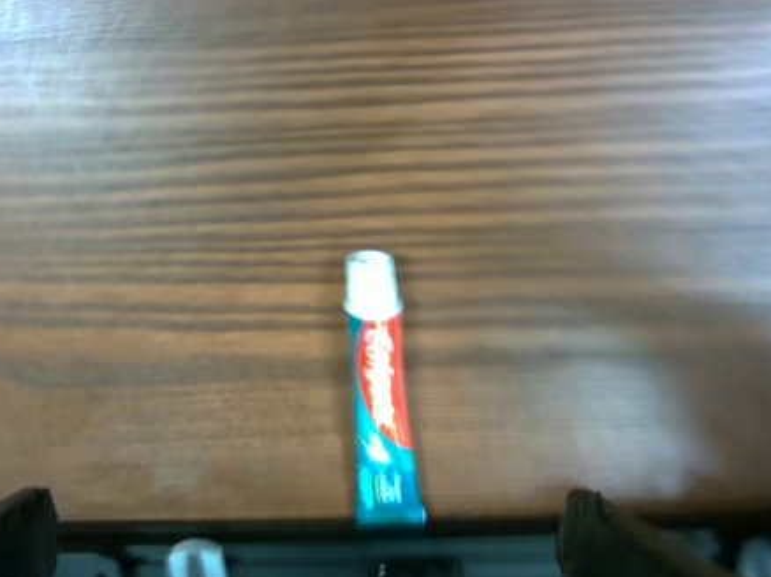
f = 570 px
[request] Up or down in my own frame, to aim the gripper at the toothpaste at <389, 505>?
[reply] Move the gripper down.
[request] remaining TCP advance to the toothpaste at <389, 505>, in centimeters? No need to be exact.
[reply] Roughly 14 centimeters ahead of the tips.
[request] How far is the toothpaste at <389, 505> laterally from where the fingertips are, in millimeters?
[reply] Best guess: 39 millimeters right.
